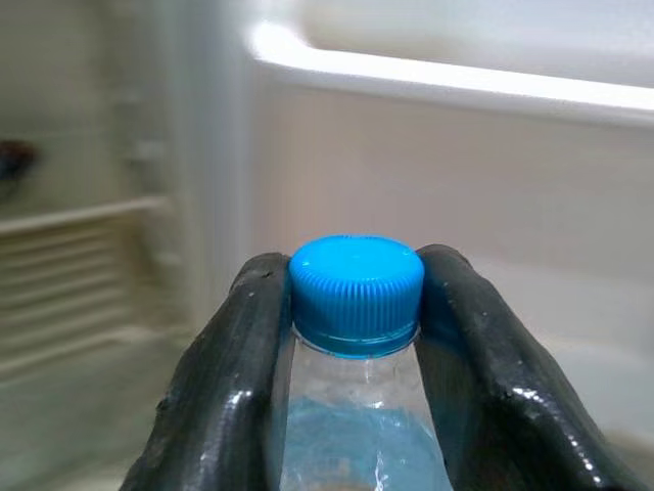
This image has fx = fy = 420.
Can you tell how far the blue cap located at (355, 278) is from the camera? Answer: 8.0 centimeters.
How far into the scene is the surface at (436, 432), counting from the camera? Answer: 8.2 centimeters.
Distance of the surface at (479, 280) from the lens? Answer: 7.8 centimeters.
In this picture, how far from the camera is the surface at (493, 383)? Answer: 5.9 centimeters.
